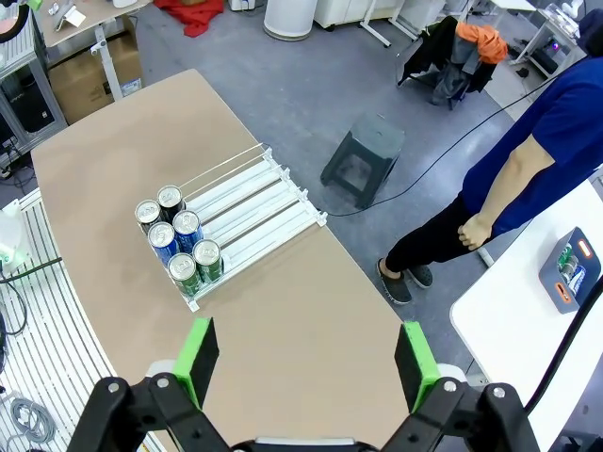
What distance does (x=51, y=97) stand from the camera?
1430mm

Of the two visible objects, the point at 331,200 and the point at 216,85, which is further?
the point at 216,85

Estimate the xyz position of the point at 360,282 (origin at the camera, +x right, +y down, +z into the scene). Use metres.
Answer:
(0.140, 0.111, 0.785)

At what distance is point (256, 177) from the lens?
0.847 m

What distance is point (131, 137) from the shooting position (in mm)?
844

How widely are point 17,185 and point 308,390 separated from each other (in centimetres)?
210.5

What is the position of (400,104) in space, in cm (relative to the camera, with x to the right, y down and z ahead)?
(74.8, -97.4, 233.4)

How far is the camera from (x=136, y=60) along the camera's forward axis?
1704 mm

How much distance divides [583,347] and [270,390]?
1062mm

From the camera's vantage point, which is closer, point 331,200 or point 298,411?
point 298,411

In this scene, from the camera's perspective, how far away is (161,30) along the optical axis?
2.288 meters

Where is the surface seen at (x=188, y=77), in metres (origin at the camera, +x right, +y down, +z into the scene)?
(-0.355, -0.499, 0.963)

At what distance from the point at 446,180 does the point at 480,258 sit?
0.577 meters

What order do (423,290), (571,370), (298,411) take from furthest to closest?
(423,290) > (571,370) > (298,411)

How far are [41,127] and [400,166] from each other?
2312mm

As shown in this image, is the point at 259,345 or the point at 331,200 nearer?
the point at 259,345

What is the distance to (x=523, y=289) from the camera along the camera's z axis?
2.860 ft

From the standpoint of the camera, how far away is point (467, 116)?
2.465m

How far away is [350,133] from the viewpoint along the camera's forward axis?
5.244 feet

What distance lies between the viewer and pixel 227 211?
79.9 cm

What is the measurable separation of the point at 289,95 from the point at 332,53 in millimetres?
667

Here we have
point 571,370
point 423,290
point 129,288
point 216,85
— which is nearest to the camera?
point 129,288

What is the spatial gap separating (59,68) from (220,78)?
1097 mm
